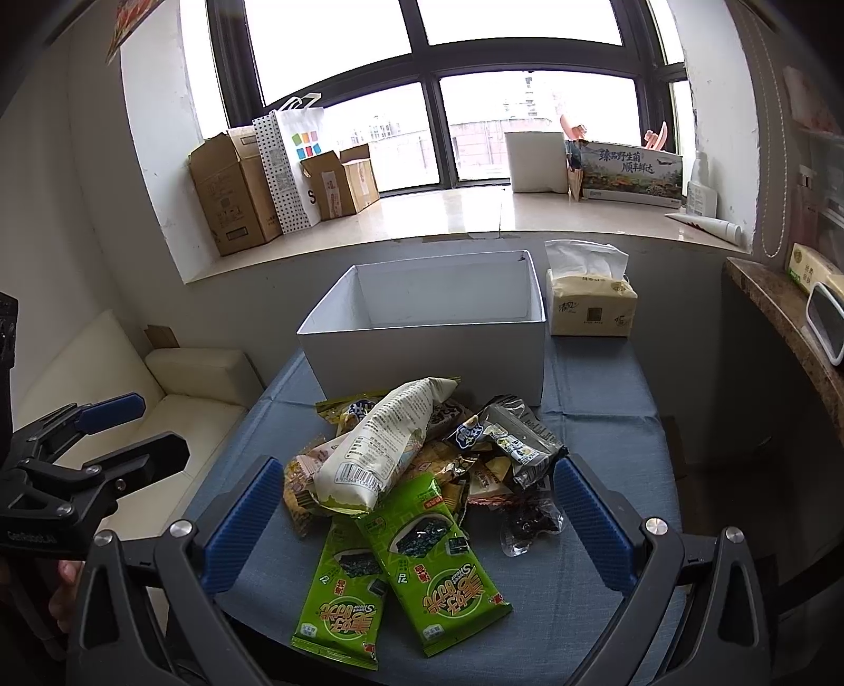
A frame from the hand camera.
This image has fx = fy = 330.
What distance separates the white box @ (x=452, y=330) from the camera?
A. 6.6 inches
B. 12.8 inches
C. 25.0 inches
B. 12.8 inches
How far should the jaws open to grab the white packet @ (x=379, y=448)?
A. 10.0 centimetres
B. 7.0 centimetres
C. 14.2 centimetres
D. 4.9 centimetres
D. 4.9 centimetres
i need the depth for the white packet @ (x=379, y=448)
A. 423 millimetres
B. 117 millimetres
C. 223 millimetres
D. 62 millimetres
C. 223 millimetres
